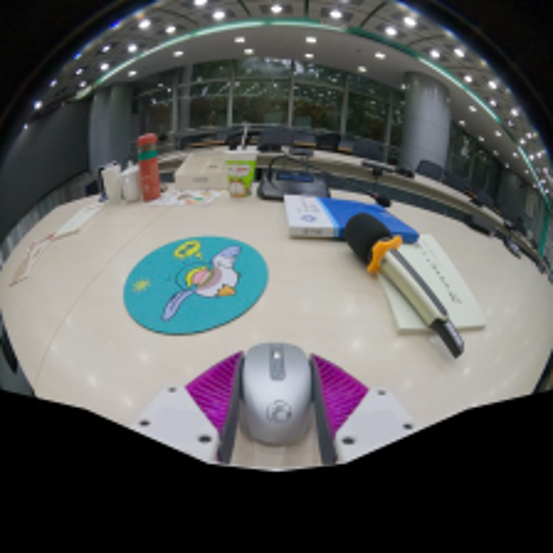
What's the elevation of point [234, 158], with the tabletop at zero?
It's 0.118 m up.
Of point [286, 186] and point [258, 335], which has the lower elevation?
Point [258, 335] is lower.
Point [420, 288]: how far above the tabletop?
It's 0.045 m up.
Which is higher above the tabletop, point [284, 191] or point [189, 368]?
It's point [284, 191].
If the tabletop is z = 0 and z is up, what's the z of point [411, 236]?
Its height is 0.031 m.
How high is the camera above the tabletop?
The camera is at 0.192 m.
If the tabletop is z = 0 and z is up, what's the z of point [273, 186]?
It's 0.031 m up.
